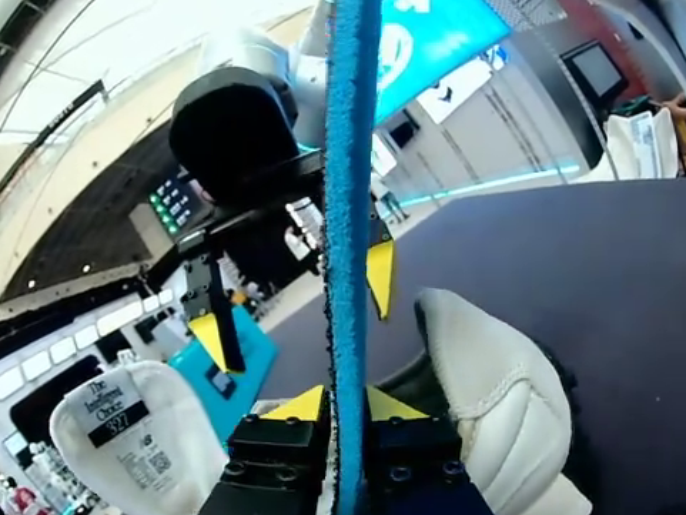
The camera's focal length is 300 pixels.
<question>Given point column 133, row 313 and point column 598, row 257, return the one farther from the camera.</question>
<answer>Point column 133, row 313 is farther.</answer>
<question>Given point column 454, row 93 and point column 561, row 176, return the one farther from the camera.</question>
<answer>Point column 454, row 93 is farther.</answer>
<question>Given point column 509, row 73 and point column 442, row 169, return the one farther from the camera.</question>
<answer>Point column 442, row 169 is farther.</answer>
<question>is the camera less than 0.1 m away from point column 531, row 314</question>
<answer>no</answer>
